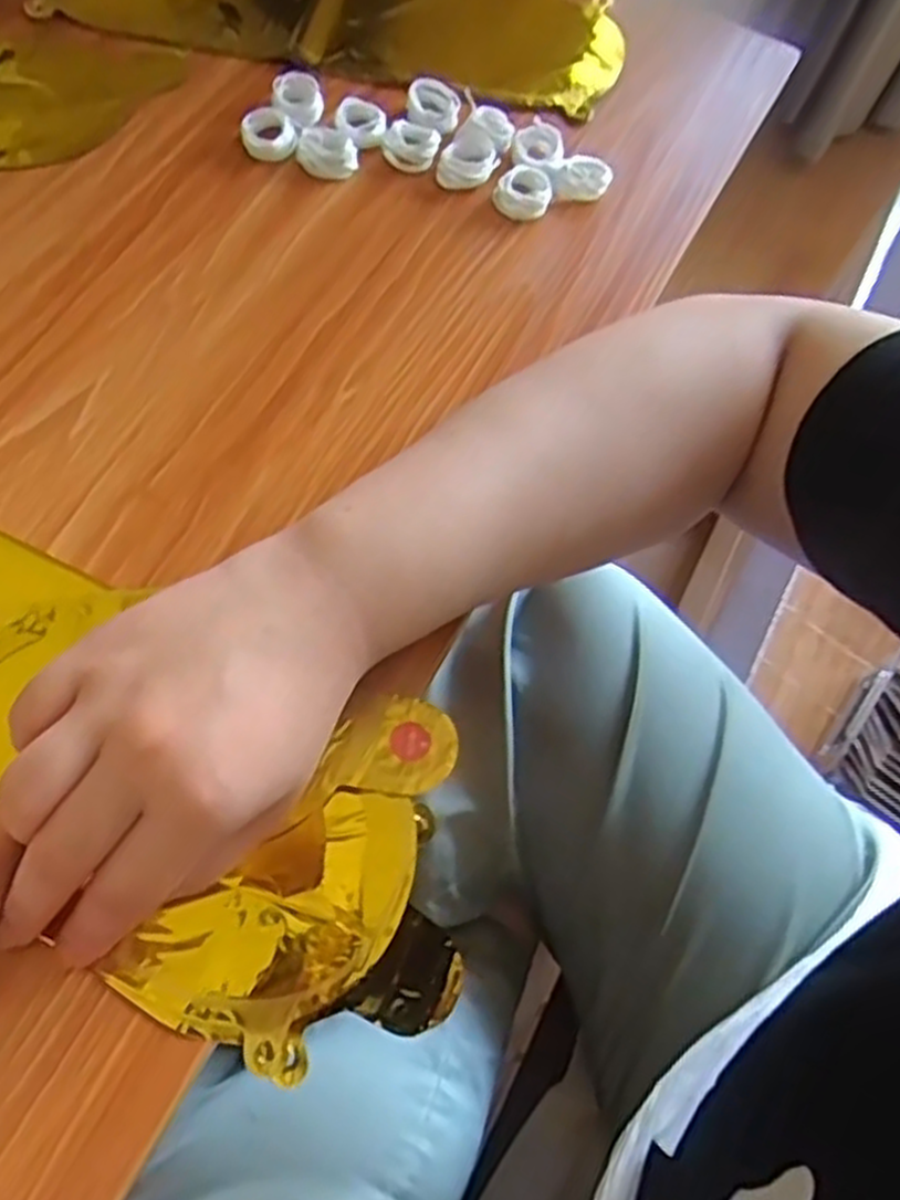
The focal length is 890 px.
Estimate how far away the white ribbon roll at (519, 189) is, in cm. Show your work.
Endpoints: (492, 193), (553, 193)
Real span ≈ 3.2 cm
Apparent span = 553 - 492 = 61 px
Distance = focal length * real span / apparent span = 890 * 3.2 / 61 = 46.7 cm
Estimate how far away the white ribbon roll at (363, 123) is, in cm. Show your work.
Endpoints: (339, 103), (380, 142)
Real span ≈ 3.1 cm
Apparent span = sqrt((380 - 339)^2 + (142 - 103)^2) = 57 px
Distance = focal length * real span / apparent span = 890 * 3.1 / 57 = 48.4 cm
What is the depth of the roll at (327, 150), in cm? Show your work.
Endpoints: (295, 155), (358, 155)
Real span ≈ 3.4 cm
Apparent span = 358 - 295 = 63 px
Distance = focal length * real span / apparent span = 890 * 3.4 / 63 = 48.0 cm
